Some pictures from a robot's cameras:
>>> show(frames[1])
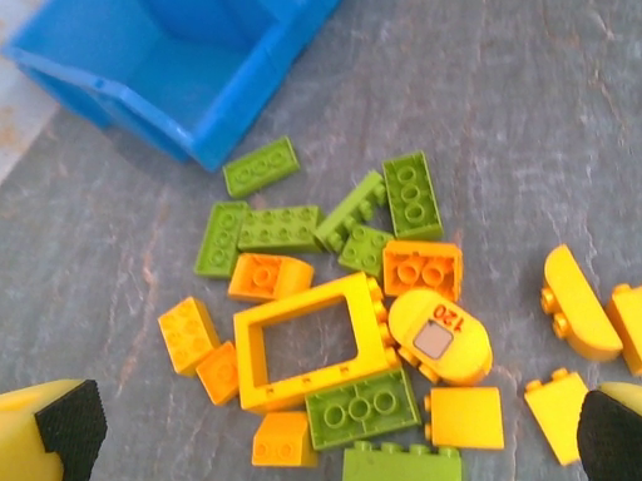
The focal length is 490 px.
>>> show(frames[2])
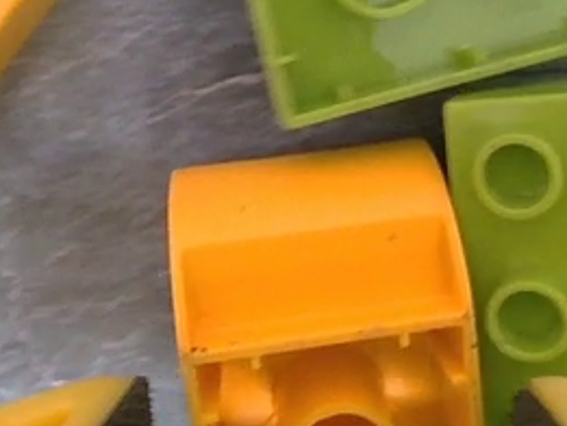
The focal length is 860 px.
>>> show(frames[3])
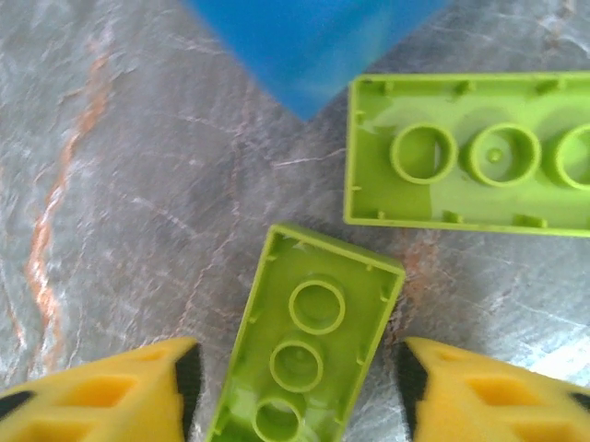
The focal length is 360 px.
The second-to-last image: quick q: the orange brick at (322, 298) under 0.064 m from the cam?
no
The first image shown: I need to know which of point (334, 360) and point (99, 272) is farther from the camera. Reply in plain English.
Point (99, 272) is further.
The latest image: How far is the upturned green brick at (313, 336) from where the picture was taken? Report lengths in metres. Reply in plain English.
Roughly 0.089 m from the viewpoint.
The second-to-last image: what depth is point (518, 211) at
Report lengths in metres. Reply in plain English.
0.093 m from the camera.
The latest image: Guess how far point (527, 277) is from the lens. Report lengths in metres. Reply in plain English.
The camera is 0.086 m from point (527, 277).
